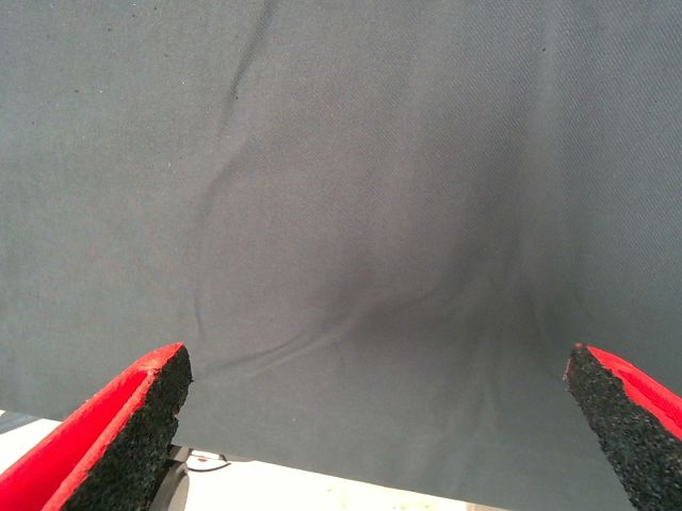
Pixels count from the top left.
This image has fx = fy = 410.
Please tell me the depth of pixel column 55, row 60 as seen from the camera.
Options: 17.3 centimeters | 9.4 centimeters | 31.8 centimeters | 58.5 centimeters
17.3 centimeters

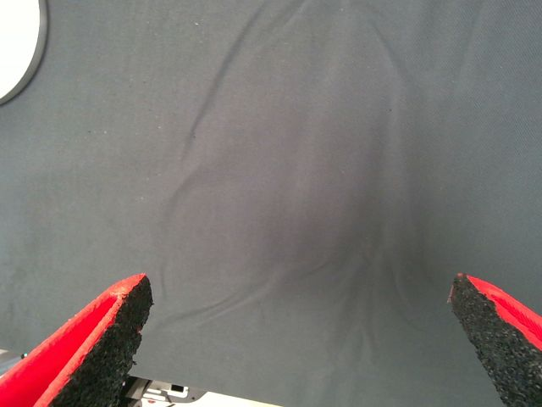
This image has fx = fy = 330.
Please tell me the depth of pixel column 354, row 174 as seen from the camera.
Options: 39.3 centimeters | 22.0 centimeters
22.0 centimeters

